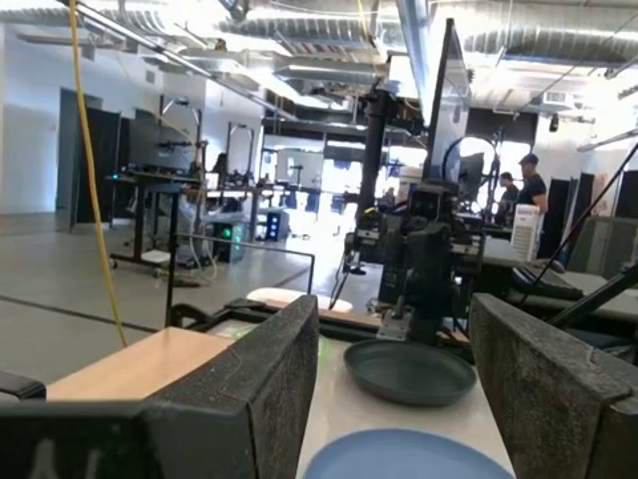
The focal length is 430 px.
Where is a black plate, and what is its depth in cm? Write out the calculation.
Location: (408, 373)
Edges: (346, 362), (473, 384)
Span in the image = √((473 - 346)² + (384 - 362)²) = 129 px
Physical span ≈ 18.9 cm
Distance = focal length · physical span / span in the image = 430 · 18.9 / 129 = 63.0 cm
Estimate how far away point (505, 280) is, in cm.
106.9
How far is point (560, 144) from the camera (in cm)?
498.5
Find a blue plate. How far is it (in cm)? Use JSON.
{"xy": [378, 453], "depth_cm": 42.9}
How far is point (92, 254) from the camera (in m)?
4.322
